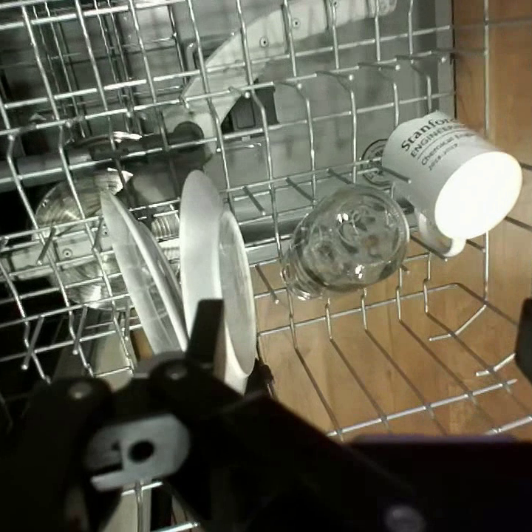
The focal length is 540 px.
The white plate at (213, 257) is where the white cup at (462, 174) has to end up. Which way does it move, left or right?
Left

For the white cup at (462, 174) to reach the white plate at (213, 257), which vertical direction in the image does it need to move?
Down

